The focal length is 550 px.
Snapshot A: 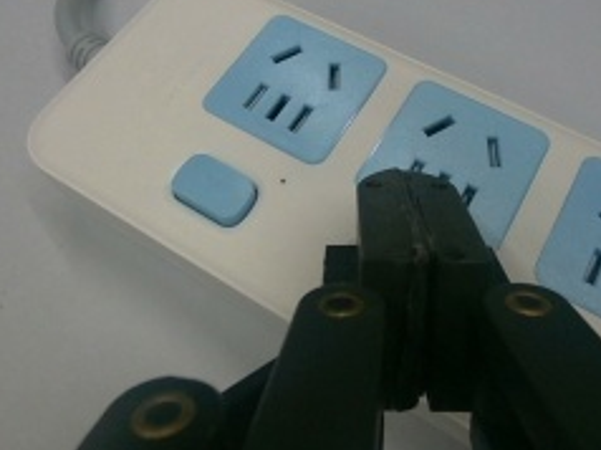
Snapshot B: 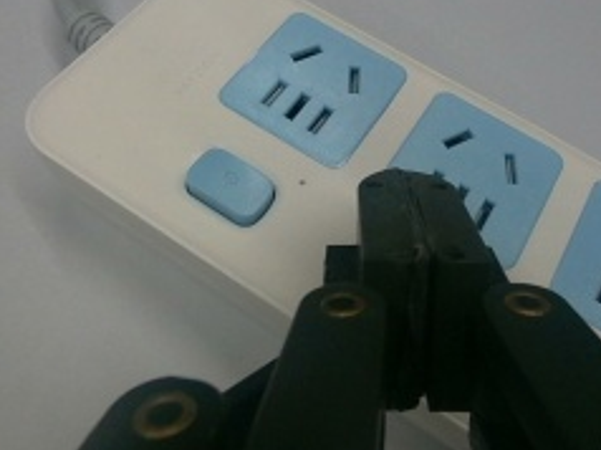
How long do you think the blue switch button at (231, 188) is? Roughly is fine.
18mm
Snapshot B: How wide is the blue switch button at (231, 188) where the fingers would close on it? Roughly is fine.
12mm
